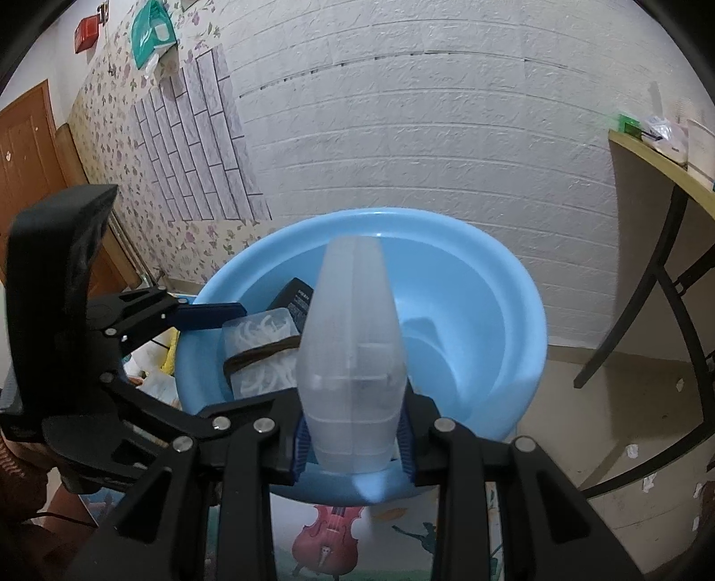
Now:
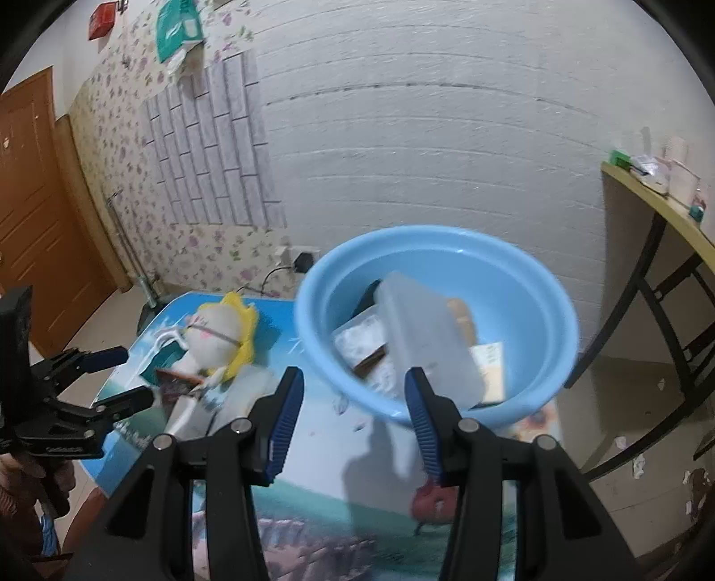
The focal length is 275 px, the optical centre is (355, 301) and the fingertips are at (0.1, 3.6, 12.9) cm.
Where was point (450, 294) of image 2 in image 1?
[401, 288]
